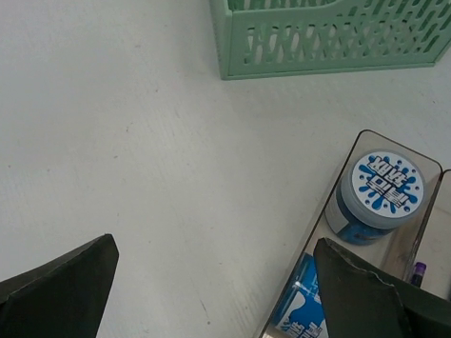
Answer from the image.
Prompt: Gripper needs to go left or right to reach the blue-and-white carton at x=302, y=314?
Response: That's right.

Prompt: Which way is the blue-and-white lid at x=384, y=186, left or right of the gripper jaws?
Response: The blue-and-white lid at x=384, y=186? right.

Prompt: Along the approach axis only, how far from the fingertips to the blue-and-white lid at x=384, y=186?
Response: The blue-and-white lid at x=384, y=186: 11.9cm.

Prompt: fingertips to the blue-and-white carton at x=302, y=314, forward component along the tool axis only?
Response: 2.8cm in the pointing direction.

